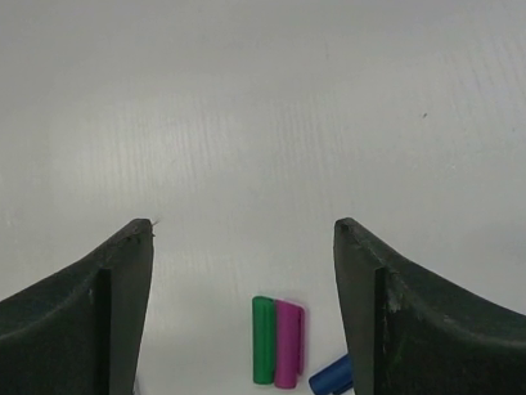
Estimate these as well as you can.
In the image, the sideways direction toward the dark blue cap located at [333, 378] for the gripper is right.
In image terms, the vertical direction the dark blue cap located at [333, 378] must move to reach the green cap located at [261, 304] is up.
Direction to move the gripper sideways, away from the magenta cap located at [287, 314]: left.
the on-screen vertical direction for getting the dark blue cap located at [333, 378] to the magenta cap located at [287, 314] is up
